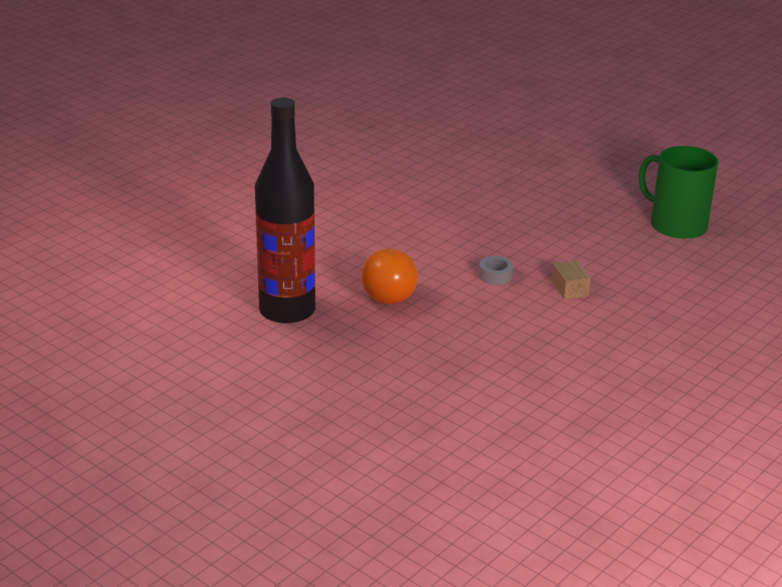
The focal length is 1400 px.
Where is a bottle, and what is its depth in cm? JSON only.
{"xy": [285, 225], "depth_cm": 177.7}
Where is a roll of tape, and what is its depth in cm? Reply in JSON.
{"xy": [496, 270], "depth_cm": 198.3}
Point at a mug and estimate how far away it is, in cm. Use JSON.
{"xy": [681, 190], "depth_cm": 203.1}
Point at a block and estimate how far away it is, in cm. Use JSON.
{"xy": [570, 279], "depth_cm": 190.9}
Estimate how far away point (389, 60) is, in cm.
262.0
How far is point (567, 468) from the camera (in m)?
1.611
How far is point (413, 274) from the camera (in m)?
1.874
